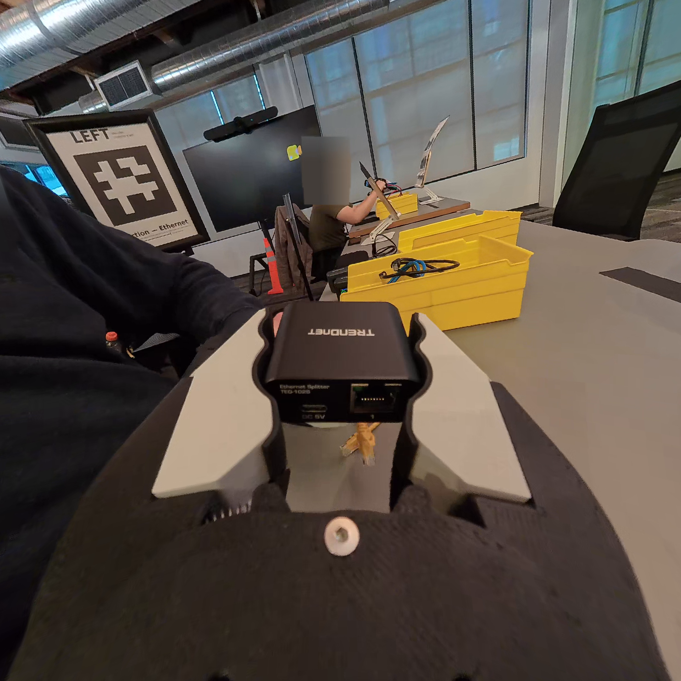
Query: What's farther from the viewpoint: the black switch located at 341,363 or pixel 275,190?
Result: Pixel 275,190 lies farther out.
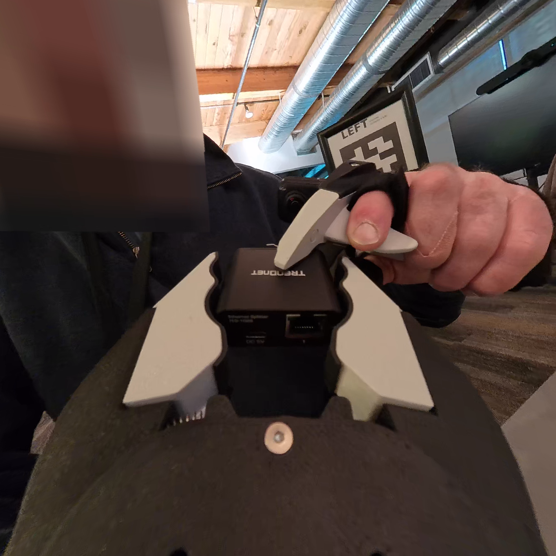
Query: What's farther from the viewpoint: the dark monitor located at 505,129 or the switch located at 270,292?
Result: The dark monitor lies farther out.
